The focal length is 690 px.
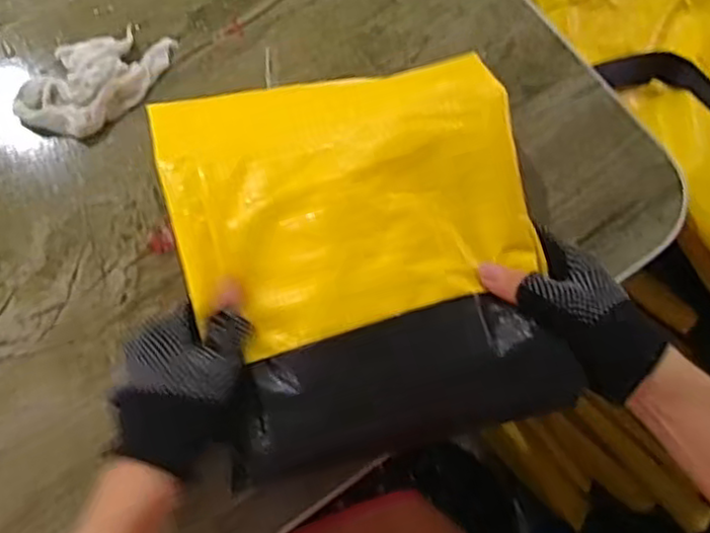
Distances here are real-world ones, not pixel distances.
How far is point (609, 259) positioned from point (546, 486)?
40.2 cm

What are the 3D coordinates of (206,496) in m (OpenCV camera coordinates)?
(-0.101, 0.155, 0.464)

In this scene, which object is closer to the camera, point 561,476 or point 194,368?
point 194,368

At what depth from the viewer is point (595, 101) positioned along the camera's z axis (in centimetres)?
56.1

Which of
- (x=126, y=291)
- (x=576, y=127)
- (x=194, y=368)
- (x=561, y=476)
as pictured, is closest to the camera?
(x=194, y=368)

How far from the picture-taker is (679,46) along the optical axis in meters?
0.70

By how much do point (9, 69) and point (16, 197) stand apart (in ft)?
0.36

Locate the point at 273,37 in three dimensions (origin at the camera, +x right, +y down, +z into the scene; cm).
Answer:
(-6.6, -18.5, 55.9)

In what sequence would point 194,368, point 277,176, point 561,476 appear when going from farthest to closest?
point 561,476, point 277,176, point 194,368

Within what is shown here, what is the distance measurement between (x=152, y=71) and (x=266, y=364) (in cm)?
26.9

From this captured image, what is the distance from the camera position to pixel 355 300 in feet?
1.39

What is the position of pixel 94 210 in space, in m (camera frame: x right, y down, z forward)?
(-0.195, -0.042, 0.512)

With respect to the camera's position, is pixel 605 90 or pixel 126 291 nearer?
pixel 126 291

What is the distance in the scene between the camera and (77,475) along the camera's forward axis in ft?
1.51

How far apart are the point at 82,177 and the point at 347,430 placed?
28.1 cm

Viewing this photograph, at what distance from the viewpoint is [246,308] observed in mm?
417

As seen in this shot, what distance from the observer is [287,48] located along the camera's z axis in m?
0.56

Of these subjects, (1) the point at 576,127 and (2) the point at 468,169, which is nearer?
(2) the point at 468,169

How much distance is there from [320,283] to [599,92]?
0.979 feet

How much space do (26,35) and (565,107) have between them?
437 mm

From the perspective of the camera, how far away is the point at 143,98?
0.53 m

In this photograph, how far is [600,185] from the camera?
0.53 meters

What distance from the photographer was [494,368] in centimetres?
42.5
